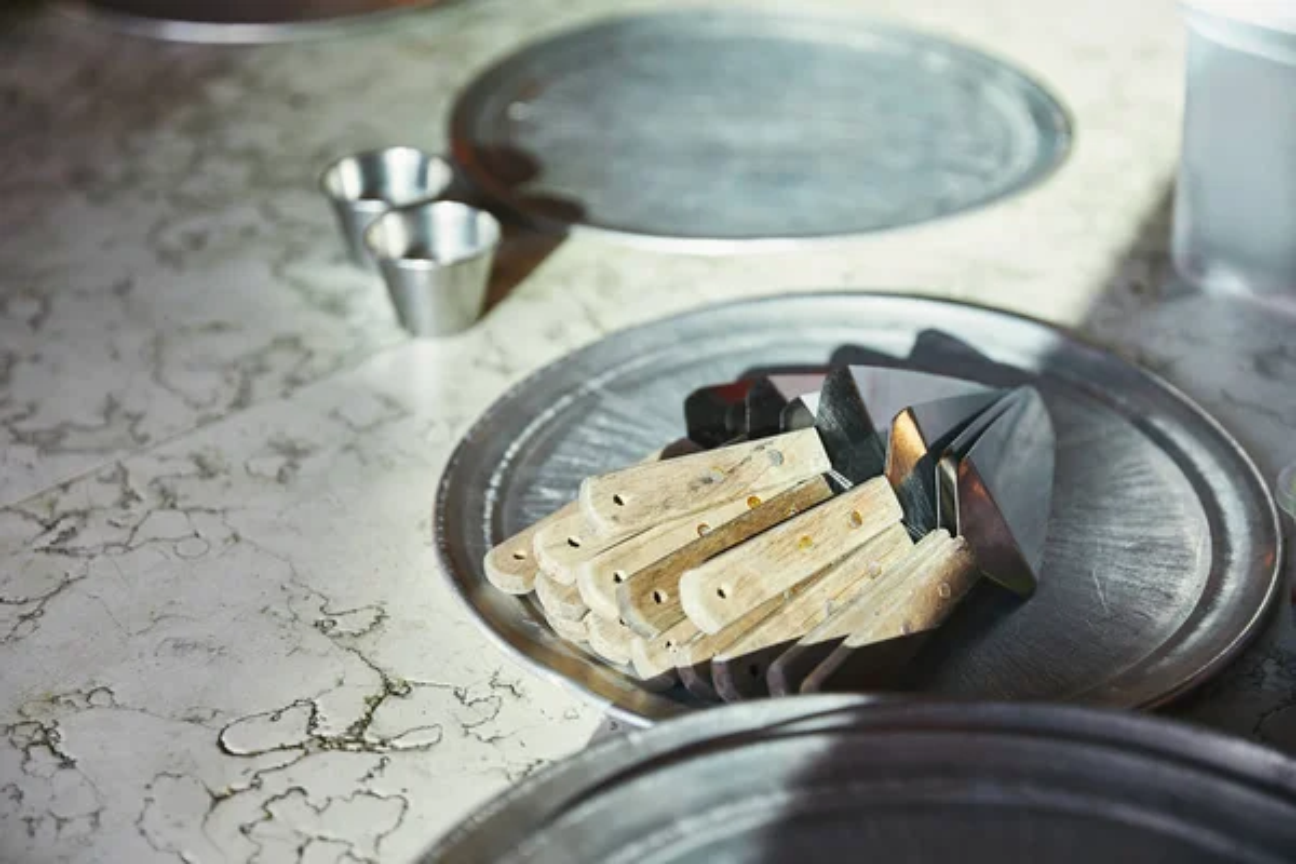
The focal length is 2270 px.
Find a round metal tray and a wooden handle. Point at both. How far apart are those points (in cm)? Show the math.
Round metal tray: pixel (1109, 521), depth ≈ 92.5 cm
Wooden handle: pixel (698, 482), depth ≈ 88.0 cm
Offset in the image plane ≈ 16.9 cm
Depth offset = 92.5 - 88.0 = 4.5 cm
Total distance = √(offset in the image plane² + depth offset²) = √(16.9² + 4.5²) = 17.5 cm
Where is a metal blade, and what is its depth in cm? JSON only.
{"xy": [1009, 493], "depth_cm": 90.7}
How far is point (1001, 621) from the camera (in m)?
0.876
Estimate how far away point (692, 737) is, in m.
0.765
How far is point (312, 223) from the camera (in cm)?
120.5
